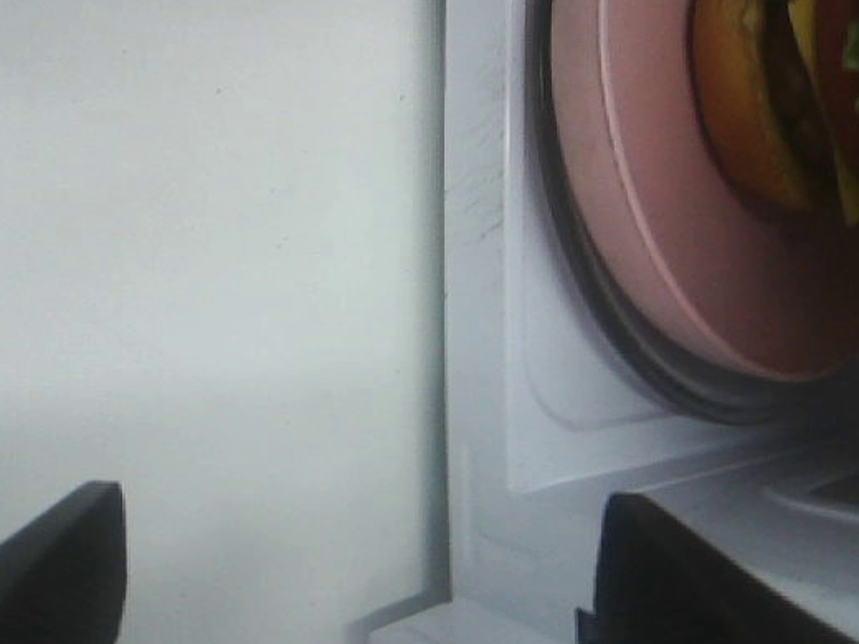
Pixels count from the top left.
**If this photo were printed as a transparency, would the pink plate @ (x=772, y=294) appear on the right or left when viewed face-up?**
Right

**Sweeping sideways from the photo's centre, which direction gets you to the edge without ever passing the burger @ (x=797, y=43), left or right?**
Left

